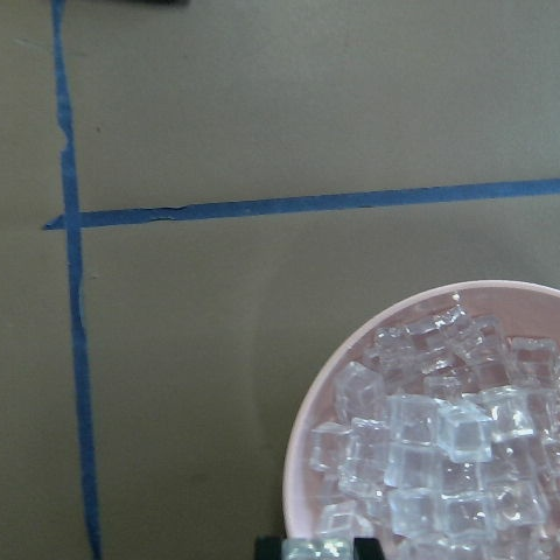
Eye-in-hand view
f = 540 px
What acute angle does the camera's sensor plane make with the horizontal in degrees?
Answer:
1
